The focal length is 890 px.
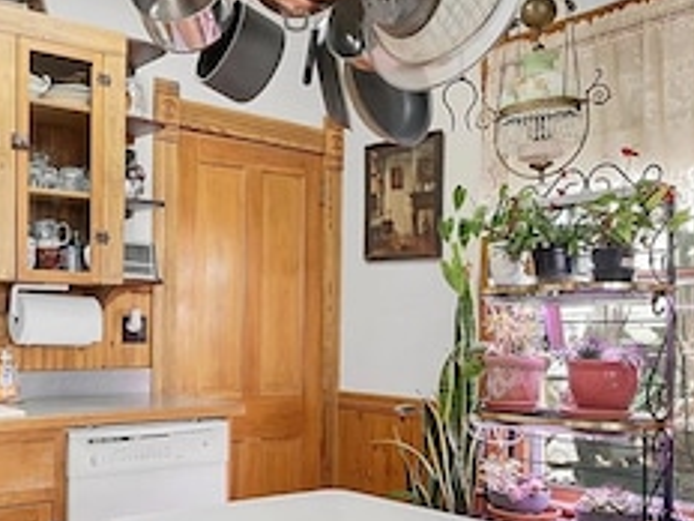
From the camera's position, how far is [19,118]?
2.98 metres

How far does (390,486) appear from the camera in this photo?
13.1 feet

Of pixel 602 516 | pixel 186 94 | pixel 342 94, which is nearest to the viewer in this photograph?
pixel 342 94

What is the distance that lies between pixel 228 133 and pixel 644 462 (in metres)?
2.19

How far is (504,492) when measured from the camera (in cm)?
298

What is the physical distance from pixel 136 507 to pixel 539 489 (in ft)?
4.40

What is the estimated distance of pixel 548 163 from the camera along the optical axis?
10.3 feet

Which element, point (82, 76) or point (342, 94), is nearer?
point (342, 94)

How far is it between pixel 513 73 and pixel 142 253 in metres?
1.54

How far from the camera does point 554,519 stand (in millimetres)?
3052

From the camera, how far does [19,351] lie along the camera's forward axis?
3.24m

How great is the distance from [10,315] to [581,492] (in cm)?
214

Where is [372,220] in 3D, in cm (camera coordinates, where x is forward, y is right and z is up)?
(425, 9, 18)

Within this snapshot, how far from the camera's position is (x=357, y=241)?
14.2 feet

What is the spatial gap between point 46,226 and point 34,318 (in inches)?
13.5

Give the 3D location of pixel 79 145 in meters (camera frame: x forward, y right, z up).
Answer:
(3.21, -0.99, 0.42)

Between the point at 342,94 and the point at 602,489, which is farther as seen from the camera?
the point at 602,489

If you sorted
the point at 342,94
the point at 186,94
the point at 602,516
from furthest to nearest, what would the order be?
the point at 186,94 > the point at 602,516 > the point at 342,94

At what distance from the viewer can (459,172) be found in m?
3.89

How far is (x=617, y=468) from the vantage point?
3226 millimetres

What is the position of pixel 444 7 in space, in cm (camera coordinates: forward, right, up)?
(136, 13, 36)

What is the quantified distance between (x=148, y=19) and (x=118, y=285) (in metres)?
1.89

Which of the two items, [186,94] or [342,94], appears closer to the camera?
[342,94]
